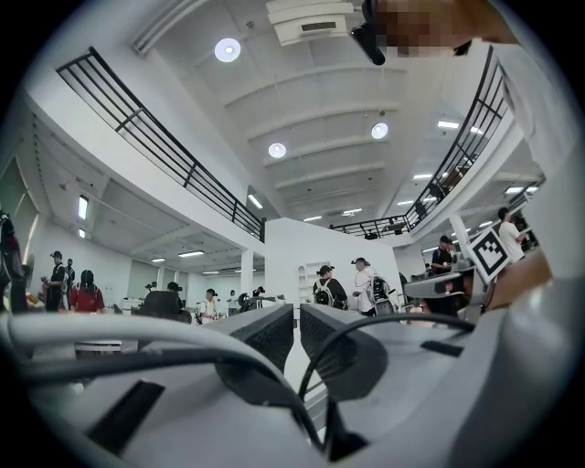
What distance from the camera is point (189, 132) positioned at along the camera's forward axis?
2.23 m

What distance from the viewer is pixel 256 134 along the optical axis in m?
4.32

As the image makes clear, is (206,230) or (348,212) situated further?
(348,212)

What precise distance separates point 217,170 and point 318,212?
6.60 metres

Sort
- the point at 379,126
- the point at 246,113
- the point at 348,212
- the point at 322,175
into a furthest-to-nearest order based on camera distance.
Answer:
the point at 348,212
the point at 322,175
the point at 246,113
the point at 379,126

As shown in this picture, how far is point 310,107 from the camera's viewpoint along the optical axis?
3585mm

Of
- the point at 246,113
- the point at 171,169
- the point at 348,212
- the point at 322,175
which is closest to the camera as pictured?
the point at 171,169

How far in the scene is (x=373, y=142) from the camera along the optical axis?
4.63 metres

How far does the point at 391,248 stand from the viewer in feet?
12.33

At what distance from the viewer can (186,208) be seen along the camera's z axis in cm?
200.6

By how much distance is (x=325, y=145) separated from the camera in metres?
4.86

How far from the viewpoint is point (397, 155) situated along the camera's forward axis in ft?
16.43

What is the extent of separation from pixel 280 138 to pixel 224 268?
19.821 feet

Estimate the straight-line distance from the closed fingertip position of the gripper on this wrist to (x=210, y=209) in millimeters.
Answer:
3039

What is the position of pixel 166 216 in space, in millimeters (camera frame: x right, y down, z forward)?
(-2685, -364, 2281)

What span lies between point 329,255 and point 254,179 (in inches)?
148.37

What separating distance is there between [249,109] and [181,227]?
4.13m

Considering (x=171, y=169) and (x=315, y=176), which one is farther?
(x=315, y=176)

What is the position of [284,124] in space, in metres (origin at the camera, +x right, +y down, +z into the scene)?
(-0.332, -3.806, 4.076)

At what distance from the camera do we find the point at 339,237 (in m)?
4.16

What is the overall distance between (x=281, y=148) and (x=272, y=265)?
367.0 centimetres

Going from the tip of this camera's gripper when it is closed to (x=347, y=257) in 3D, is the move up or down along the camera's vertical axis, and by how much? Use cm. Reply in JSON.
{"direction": "down", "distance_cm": 65.3}

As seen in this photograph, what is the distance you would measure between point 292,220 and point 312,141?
3.25 m

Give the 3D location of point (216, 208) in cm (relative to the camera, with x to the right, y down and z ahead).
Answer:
(-194.3, -61.2, 313.6)

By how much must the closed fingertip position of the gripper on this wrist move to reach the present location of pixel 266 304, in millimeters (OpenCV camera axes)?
(-609, 1497, 2644)

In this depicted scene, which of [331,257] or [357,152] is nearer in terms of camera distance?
[331,257]

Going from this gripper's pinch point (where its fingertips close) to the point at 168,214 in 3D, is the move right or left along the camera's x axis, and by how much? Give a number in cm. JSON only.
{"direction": "left", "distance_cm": 259.3}
